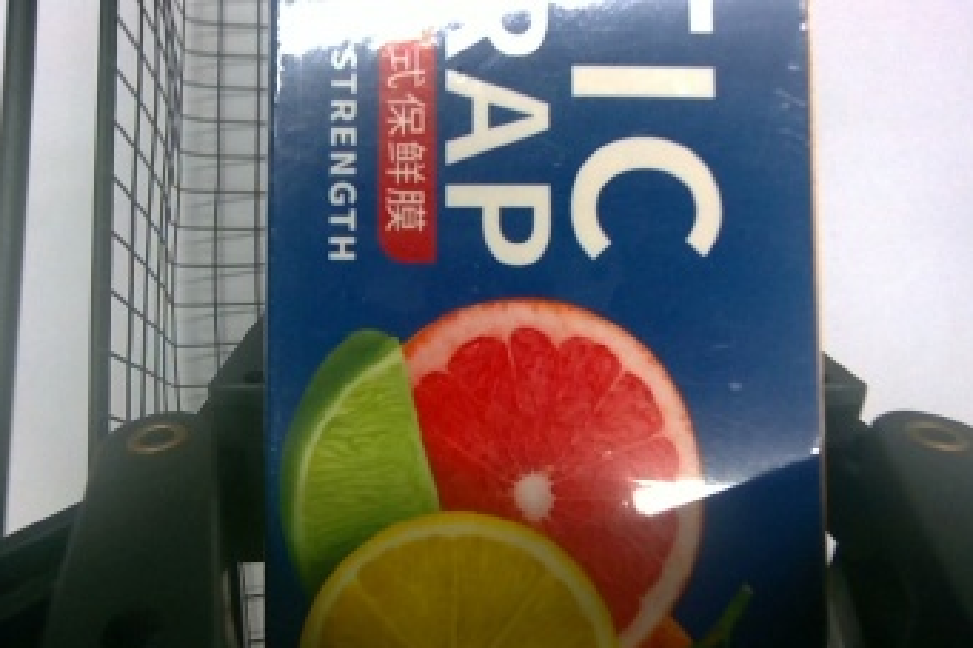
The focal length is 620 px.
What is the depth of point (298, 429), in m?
0.07
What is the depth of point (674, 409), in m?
0.07
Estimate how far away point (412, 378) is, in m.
0.07
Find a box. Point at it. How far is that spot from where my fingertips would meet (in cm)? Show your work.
Where the fingertips would meet: pixel (492, 316), depth ≈ 10.8 cm
Box: pixel (543, 329), depth ≈ 6.9 cm
Forward = object depth − fingertip depth = 6.9 − 10.8 = -3.9 cm
Right of the fingertips ≈ 0.4 cm
Down from the fingertips ≈ 0.3 cm
Distance = √(forward² + right² + down²) = √((-3.9)² + 0.4² + 0.3²) = 3.9 cm
